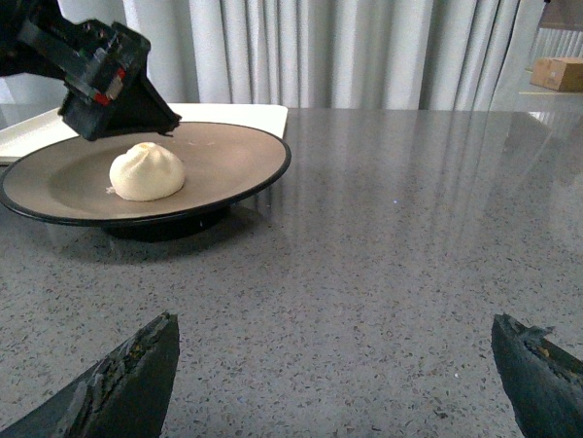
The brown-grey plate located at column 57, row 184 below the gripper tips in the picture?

No

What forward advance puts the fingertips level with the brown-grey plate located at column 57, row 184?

0.225 m

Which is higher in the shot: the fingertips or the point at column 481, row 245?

The point at column 481, row 245

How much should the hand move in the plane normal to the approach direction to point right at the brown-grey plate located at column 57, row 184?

Left 0.208 m, down 0.053 m

